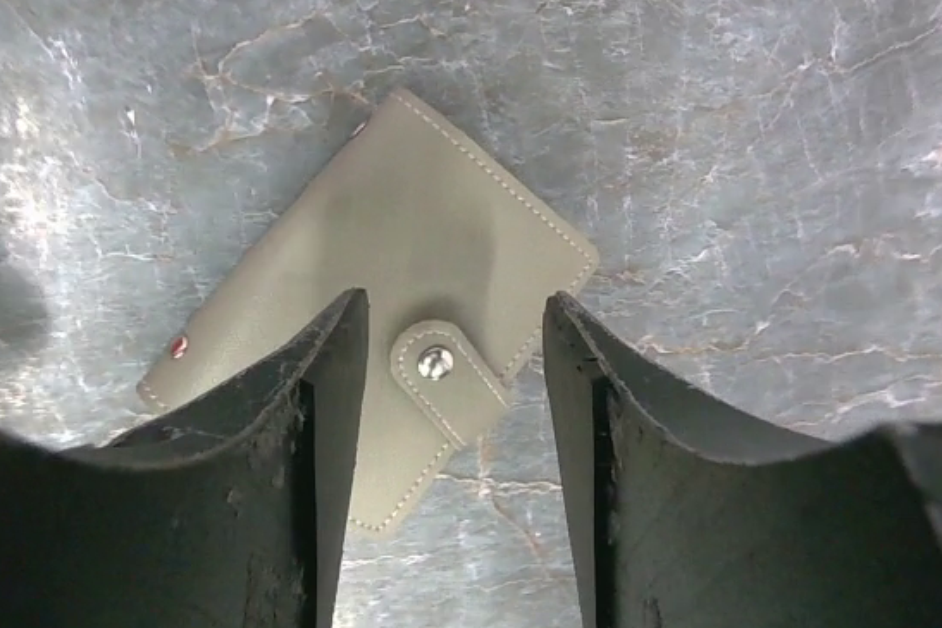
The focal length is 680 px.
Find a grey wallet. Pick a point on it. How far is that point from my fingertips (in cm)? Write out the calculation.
Where the fingertips would meet: at (454, 309), depth: about 14.9 cm
Grey wallet: at (415, 219), depth: about 18.4 cm
Ahead = object depth - fingertip depth = 18.4 - 14.9 = 3.5 cm
Right of the fingertips: about -1.1 cm
Down from the fingertips: about -2.0 cm
Straight-line distance = sqrt(ahead^2 + right^2 + down^2) = sqrt(3.5^2 + (-1.1)^2 + (-2.0)^2) = 4.2 cm
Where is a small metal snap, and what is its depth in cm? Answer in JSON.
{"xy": [434, 363], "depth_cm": 18.2}
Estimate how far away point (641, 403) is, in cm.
8.6
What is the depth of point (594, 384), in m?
0.10
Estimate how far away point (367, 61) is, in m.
0.18
